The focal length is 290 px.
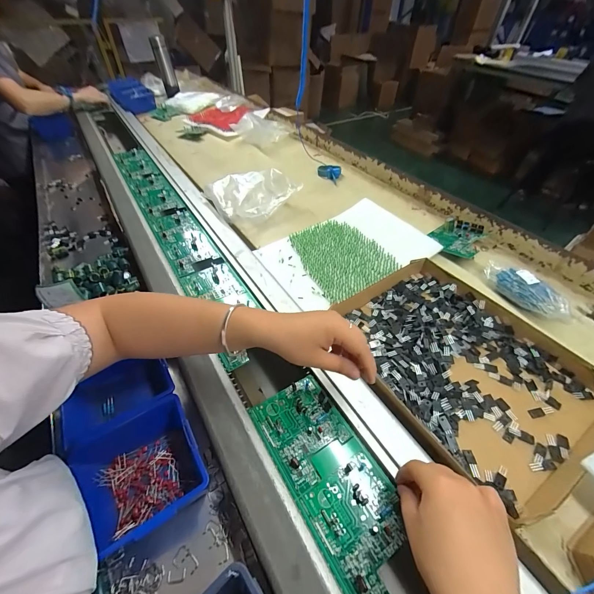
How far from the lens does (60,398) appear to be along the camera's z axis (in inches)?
10.55

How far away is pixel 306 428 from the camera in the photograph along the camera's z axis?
0.347 m

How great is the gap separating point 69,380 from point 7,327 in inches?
2.53

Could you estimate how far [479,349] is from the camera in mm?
418

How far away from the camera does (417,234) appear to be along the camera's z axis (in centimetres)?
55.1

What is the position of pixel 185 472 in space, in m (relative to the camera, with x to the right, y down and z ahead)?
(-0.134, 0.212, 0.349)

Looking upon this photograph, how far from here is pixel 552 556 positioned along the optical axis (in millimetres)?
276

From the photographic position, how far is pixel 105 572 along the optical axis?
284 mm

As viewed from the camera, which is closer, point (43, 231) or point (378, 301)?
point (378, 301)

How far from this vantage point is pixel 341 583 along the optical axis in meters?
0.255

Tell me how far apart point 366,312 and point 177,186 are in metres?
0.622

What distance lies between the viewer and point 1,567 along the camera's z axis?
0.586ft

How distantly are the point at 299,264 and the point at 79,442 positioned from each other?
0.402 metres

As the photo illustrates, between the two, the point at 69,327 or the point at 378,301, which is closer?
the point at 69,327

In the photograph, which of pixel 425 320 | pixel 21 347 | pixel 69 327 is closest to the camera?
pixel 21 347

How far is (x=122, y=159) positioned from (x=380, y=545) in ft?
3.690

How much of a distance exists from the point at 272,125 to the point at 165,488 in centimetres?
104.3

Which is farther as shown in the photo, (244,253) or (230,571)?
(244,253)

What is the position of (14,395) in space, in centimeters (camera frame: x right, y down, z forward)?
(-21.2, 7.4, 21.7)

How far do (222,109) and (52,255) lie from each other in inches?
36.60

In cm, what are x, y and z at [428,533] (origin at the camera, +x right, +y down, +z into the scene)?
(9.7, 17.6, 21.5)

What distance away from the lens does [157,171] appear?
85.7cm

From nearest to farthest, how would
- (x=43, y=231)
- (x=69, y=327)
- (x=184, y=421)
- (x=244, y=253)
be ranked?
(x=69, y=327) → (x=184, y=421) → (x=244, y=253) → (x=43, y=231)
